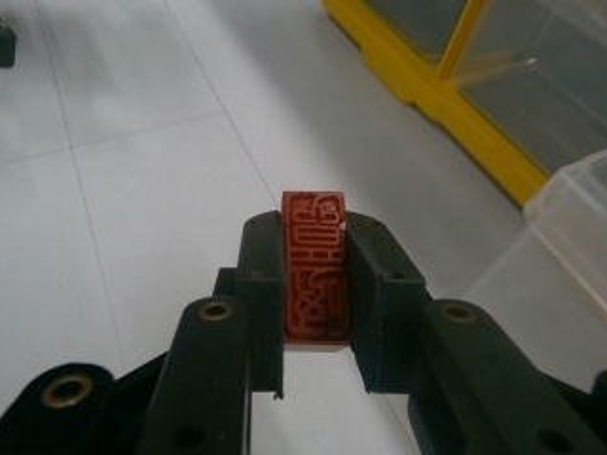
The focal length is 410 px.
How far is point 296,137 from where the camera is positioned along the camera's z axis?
9.82 inches

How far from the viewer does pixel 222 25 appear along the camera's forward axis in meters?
0.309

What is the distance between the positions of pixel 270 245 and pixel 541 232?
0.239ft

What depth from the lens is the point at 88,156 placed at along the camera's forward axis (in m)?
0.222

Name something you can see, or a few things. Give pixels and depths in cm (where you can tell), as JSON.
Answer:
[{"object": "small red stamp block", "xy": [313, 266], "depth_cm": 9.7}, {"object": "open clear drawer", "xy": [604, 236]}]

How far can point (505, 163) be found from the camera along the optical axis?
224 millimetres

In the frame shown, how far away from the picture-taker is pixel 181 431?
47 millimetres

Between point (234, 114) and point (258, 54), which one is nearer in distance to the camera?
point (234, 114)

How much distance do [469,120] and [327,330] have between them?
191mm

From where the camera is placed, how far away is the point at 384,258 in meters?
0.083

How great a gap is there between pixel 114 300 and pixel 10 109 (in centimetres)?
15.0

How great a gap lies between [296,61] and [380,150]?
0.097m

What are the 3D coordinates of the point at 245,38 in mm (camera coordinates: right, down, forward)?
(-43, -140, 302)

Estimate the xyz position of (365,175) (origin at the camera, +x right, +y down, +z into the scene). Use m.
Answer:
(0.035, -0.030, 0.238)

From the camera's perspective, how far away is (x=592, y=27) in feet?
0.547

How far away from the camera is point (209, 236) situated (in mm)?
203

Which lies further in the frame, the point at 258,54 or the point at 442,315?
the point at 258,54

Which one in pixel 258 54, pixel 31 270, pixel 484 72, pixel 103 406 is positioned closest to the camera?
pixel 103 406
